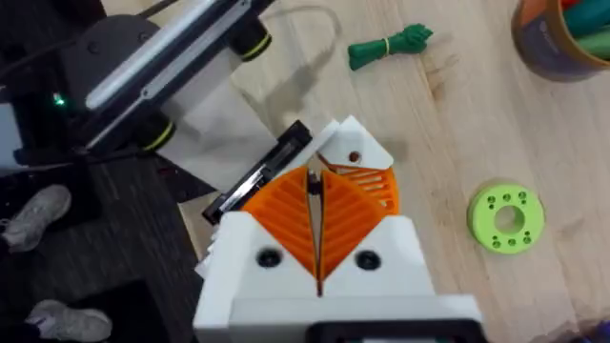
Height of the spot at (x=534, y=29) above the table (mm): 37
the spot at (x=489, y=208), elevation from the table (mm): 19
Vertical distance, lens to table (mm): 450
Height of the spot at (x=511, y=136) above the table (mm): 0
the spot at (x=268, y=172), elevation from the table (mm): 194
